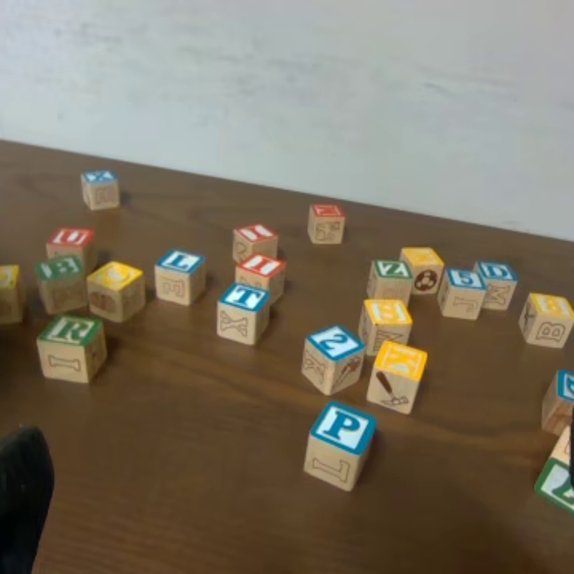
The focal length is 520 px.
Estimate the straight-line distance from the gripper tips to the cube @ column 346, row 424. (in millimetres)
=> 192
